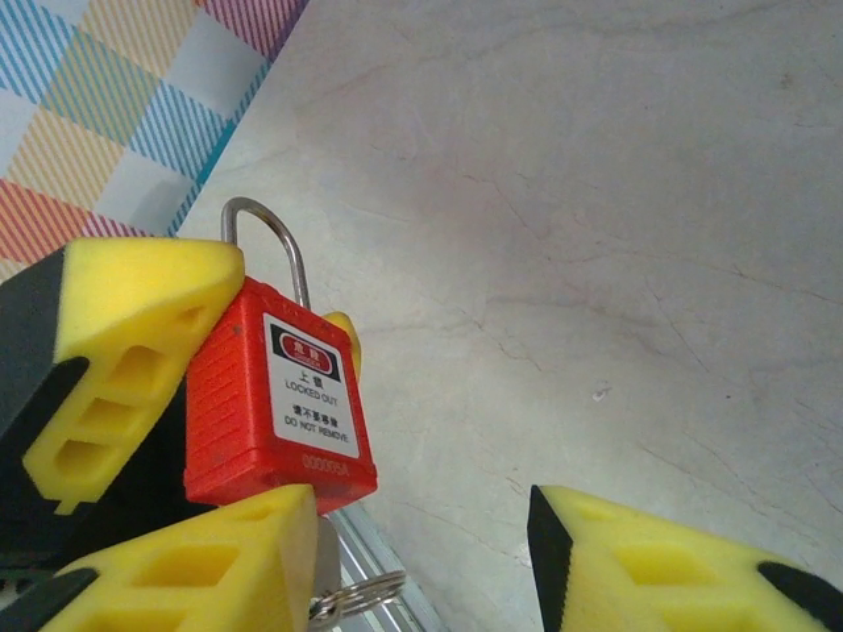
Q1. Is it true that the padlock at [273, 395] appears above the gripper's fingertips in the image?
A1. yes

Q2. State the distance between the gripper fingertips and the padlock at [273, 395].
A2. around 3.8 centimeters

